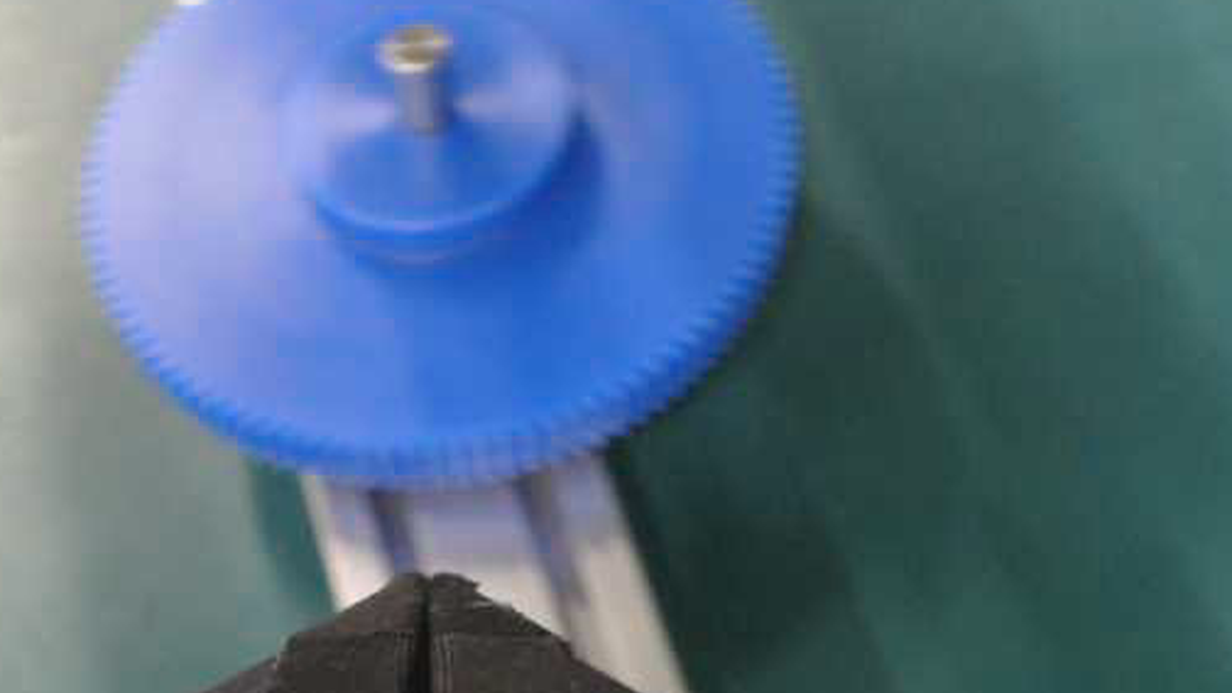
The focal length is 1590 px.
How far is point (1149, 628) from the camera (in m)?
0.317
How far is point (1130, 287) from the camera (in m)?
0.352
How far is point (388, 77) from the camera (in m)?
0.329
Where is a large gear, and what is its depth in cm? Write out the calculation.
Location: (388, 302)
Opposite edges: (84, 226), (785, 226)
Span in pixels = 785 − 84 = 701 px
True span ≈ 14.3 cm
Distance = focal length × true span ÷ span in pixels = 1590 × 14.3 ÷ 701 = 32.4 cm
